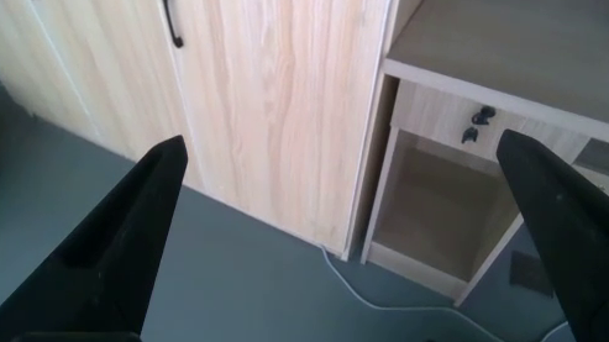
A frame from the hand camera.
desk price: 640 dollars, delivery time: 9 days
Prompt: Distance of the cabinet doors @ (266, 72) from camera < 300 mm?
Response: no

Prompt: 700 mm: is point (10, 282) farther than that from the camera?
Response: yes

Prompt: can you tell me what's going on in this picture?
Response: two dark gripper fingers are in front of a light wood cabinet and a desk with an open cubby, with a pale cable running across the grey floor.

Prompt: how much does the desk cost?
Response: 640 dollars

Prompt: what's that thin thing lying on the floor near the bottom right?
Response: it's a thin white cable.

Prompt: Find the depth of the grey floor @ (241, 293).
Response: Depth: 1105 mm.

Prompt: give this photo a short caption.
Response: a gripper's view of pale wooden furniture on a grey floor.

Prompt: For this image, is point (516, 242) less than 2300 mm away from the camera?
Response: yes

